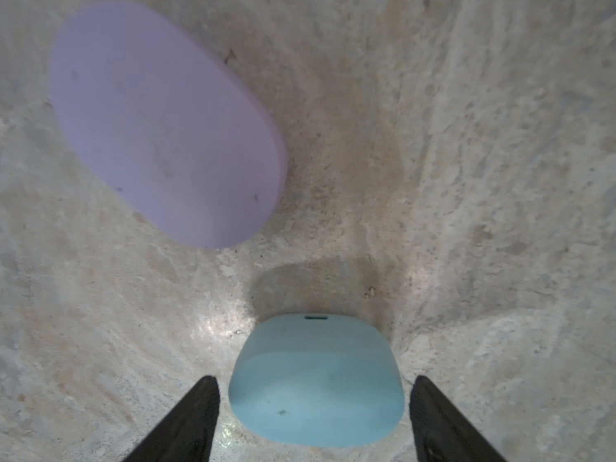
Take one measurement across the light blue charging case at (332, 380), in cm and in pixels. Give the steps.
Real size ≈ 5.4 cm
Endpoints: (231, 380), (400, 380)
Size in the image = 400 − 231 = 169 px
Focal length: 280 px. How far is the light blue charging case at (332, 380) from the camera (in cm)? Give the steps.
Depth = focal length × real size / size in the image = 280 × 5.4 / 169 = 8.9 cm
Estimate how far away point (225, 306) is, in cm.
11.1
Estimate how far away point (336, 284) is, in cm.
10.4
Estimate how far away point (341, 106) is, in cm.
8.3
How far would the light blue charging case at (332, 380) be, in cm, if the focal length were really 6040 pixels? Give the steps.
Depth = focal length × real size / size in the image = 6040 × 5.4 / 169 = 193.0 cm
